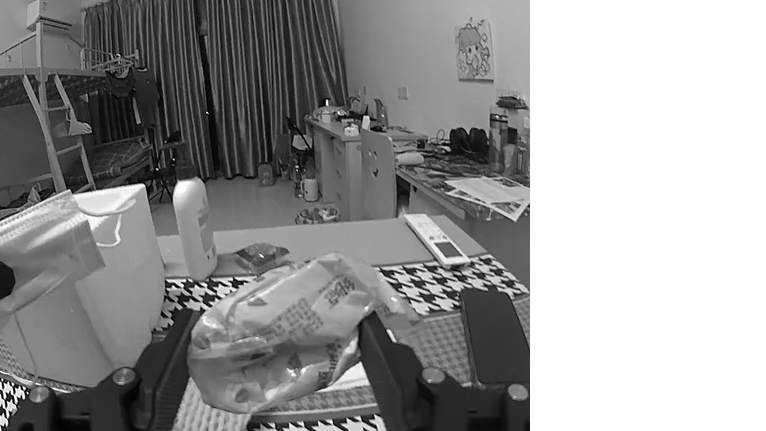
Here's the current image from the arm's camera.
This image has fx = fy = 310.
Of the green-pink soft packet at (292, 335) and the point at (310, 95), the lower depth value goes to the green-pink soft packet at (292, 335).
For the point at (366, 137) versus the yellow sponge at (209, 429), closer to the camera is the yellow sponge at (209, 429).
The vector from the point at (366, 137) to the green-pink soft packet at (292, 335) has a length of 1.24 metres.
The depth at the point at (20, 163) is 2.33 metres.
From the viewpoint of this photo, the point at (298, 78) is 3.52 metres away.
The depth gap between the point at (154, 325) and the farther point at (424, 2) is 1.04 metres.
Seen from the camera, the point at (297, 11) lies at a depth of 3.19 metres.
